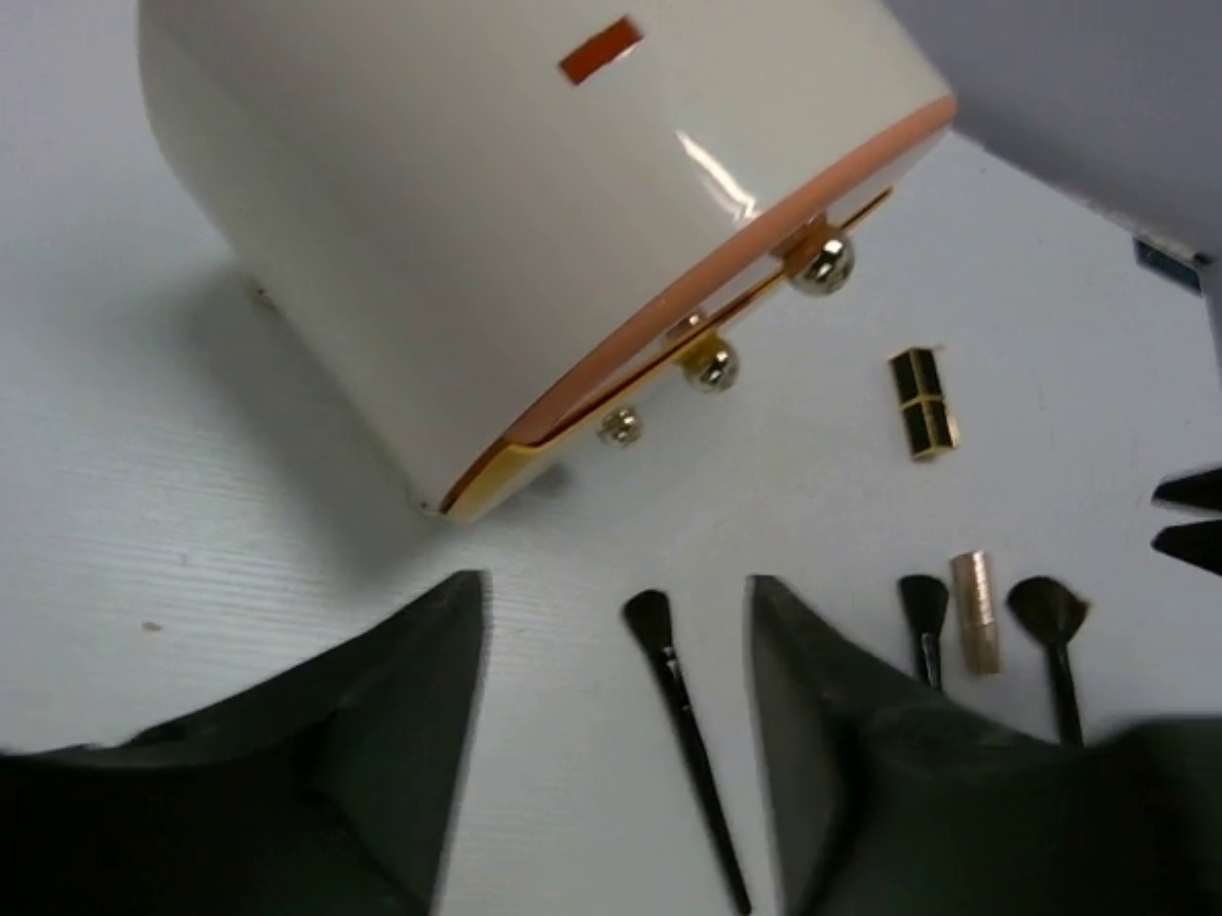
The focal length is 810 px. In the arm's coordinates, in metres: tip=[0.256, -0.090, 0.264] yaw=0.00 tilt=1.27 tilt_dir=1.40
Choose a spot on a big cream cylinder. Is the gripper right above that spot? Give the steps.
Big cream cylinder: pixel (508, 206)
Going straight down, the gripper lands at: (361, 704)
Error right in the picture ≈ -0.015 m, ignoring height (the point only appears right of the landing spot because of the viewpoint)
Error up in the picture ≈ 0.106 m
Picture right, in the arm's axes = (cos(yaw), sin(yaw)) = (cos(0.00), sin(0.00)) = (1.000, 0.000)
Picture up, in the arm's axes = (-sin(yaw), cos(yaw)) = (0.000, 1.000)
Move = error right × picture right + error up × picture up = -0.015 × (1.000, 0.000) + 0.106 × (0.000, 1.000) = (-0.015, 0.106) m
New position = tip + move = (0.256, -0.090) + (-0.015, 0.106) = (0.241, 0.016) m
Distance to move = √((-0.015)² + 0.106²) = 0.107 m
Lined up (within 0.02 m)? 0.107 ≥ 0.02, so no
